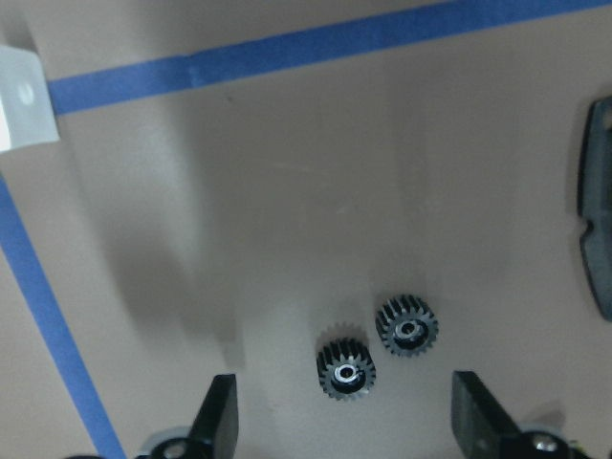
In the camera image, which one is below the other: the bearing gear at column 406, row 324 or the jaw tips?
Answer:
the jaw tips
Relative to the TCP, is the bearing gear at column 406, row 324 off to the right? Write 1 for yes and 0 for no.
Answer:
1
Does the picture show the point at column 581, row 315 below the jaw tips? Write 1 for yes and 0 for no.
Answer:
0
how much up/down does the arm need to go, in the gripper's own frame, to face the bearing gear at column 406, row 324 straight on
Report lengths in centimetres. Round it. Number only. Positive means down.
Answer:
-2
